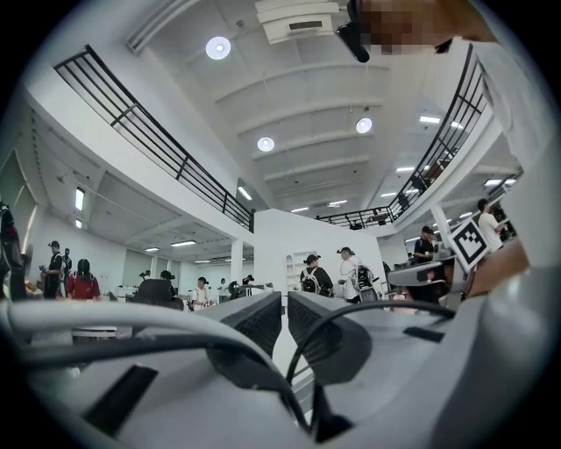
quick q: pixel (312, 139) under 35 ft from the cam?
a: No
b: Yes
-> b
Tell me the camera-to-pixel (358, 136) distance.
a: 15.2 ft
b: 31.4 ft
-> a
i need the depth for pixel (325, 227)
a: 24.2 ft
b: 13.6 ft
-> b
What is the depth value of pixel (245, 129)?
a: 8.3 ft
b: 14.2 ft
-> b
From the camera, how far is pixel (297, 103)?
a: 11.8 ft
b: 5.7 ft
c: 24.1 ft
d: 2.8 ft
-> a
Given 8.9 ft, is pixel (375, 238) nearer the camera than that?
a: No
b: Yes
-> a
